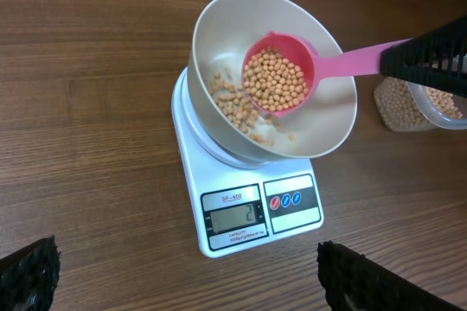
The in-plane displacement between the gripper axis and the pink scoop amounts to 0.12 meters to the right and 0.04 meters up.
The TCP must translate sideways to align with the white scale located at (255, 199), by 0.06 meters to the right.
Along the camera's viewing axis, the white scale is 0.29 meters out.
